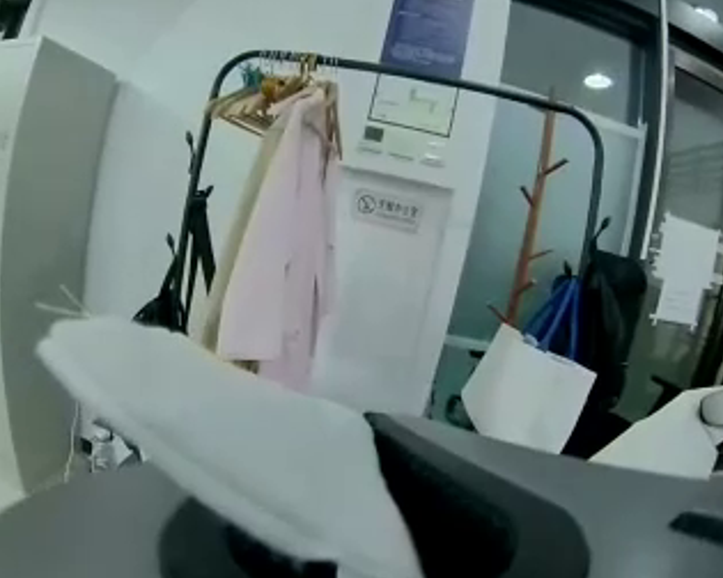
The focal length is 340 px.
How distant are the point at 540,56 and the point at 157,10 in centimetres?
186.3

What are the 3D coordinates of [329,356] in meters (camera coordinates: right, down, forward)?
(-0.123, 0.263, 1.338)

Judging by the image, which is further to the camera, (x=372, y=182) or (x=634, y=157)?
(x=634, y=157)

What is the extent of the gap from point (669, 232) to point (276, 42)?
6.836ft

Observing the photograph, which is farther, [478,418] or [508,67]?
[508,67]

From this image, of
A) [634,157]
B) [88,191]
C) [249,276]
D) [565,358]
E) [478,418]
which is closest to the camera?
[249,276]

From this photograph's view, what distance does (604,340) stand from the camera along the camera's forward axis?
71.8 centimetres

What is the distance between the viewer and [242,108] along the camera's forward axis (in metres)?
0.60

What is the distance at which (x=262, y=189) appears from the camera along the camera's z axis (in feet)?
1.91

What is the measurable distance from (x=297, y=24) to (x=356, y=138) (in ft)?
1.74

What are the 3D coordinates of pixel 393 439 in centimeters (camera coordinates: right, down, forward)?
(0.9, 4.3, 9.6)

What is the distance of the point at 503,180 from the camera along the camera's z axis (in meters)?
1.51

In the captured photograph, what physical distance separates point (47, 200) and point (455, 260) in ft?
4.98

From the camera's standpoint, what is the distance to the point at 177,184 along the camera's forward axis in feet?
4.01

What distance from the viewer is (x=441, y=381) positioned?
174.2 centimetres

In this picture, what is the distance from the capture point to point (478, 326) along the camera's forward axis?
165.2cm

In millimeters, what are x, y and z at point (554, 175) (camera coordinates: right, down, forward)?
(937, -531, 1494)

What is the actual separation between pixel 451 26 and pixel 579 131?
2.859ft

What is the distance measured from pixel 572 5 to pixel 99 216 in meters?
2.56

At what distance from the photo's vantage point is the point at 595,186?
29.83 inches

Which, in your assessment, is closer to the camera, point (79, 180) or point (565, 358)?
point (565, 358)

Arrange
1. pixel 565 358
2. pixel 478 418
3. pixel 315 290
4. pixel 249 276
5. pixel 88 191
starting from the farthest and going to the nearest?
pixel 88 191
pixel 315 290
pixel 478 418
pixel 565 358
pixel 249 276

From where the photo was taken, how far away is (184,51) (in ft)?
3.68
